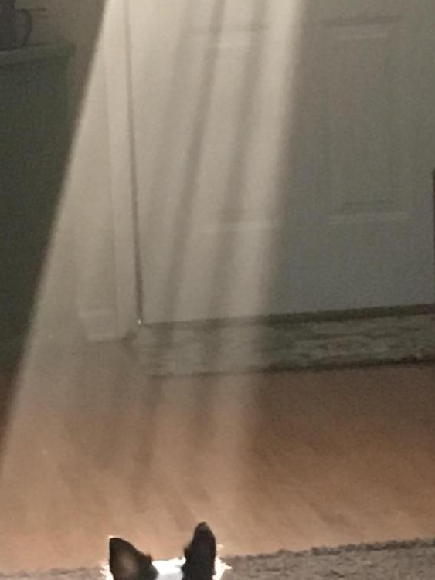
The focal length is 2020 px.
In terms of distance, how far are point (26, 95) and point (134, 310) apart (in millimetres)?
745

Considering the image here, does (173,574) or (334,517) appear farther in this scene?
(334,517)

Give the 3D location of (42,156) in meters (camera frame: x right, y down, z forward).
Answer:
(-0.46, -0.36, 5.37)

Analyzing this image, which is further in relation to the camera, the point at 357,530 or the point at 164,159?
the point at 164,159

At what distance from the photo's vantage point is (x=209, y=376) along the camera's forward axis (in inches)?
208

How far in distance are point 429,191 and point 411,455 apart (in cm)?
142

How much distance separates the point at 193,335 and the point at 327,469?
127 cm

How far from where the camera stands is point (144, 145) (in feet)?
18.4

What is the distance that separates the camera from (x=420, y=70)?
572cm

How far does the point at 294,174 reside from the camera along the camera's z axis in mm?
5707

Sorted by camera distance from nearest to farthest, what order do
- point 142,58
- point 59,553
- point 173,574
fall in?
point 173,574 → point 59,553 → point 142,58

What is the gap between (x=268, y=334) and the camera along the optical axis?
5.62 m

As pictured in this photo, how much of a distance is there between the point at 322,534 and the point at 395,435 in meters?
0.68

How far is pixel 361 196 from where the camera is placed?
577 cm

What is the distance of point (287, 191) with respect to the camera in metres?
5.71

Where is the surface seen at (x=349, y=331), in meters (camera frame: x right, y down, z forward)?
(0.37, 0.12, 5.61)

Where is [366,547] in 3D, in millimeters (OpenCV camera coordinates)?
(285, 493, 3902)

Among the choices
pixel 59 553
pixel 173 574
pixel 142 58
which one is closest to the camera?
pixel 173 574

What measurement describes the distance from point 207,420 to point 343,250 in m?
1.07

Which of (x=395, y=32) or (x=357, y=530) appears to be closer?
(x=357, y=530)

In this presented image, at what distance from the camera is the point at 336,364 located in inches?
209

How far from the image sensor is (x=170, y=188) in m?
5.66

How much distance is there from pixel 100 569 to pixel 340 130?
2.18 meters
